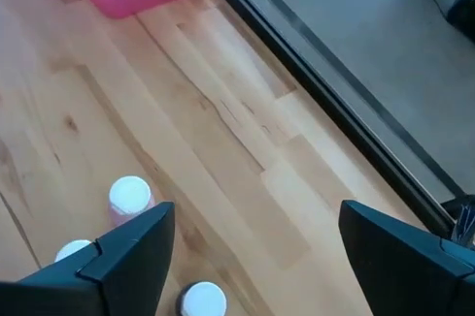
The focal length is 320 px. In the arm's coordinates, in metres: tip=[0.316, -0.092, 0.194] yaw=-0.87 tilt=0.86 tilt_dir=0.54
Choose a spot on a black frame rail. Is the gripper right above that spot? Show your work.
Black frame rail: pixel (334, 117)
Spot straight below the gripper: (205, 285)
Gap right in the image ≈ 0.157 m
Gap up in the image ≈ 0.209 m
Image right, in the arm's axes = (cos(yaw), sin(yaw)) = (cos(-0.87), sin(-0.87)) = (0.645, -0.764)
Image up, in the arm's axes = (-sin(yaw), cos(yaw)) = (0.764, 0.645)
Move = gap right * image right + gap up * image up = 0.157 * (0.645, -0.764) + 0.209 * (0.764, 0.645) = (0.261, 0.015) m
Goal = tip + move = (0.316, -0.092) + (0.261, 0.015) = (0.577, -0.077) m
Length of the move = sqrt(0.261^2 + 0.015^2) = 0.261 m
Lined up (within 0.02 m)? 0.261 >= 0.02, so no
